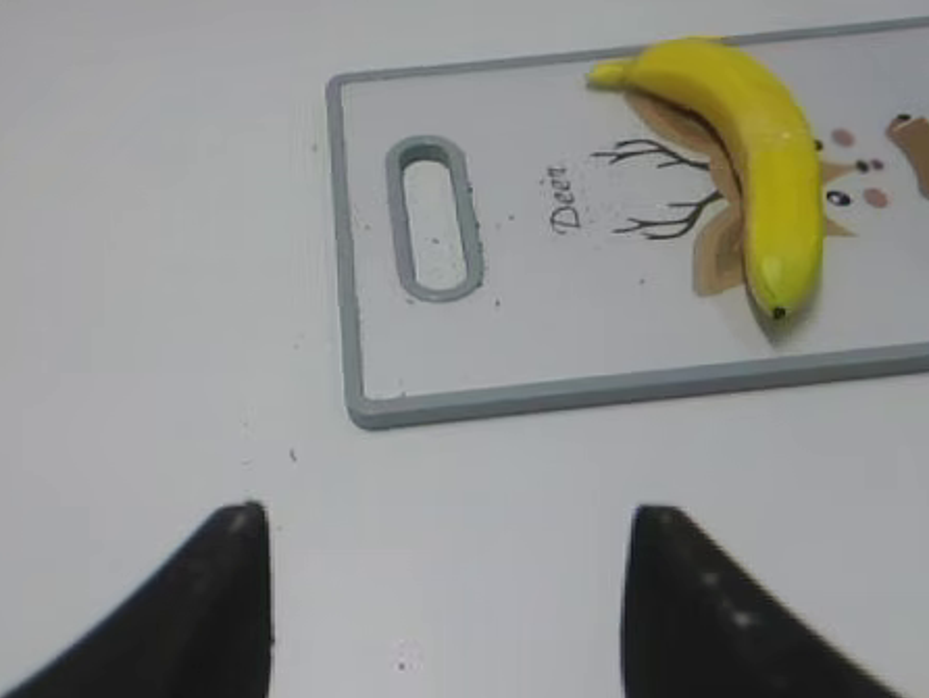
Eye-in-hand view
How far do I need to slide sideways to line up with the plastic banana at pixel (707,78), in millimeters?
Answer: Right by 128 millimeters.
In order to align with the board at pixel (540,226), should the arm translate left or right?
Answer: Right.
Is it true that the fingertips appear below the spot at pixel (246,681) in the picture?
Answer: No.
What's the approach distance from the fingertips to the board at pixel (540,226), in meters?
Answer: 0.358 meters.
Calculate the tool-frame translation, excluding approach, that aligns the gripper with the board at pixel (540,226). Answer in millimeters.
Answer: Right by 48 millimeters; down by 57 millimeters.
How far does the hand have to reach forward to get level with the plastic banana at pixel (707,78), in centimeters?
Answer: 39.6 centimeters.
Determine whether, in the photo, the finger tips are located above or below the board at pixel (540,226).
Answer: Below.
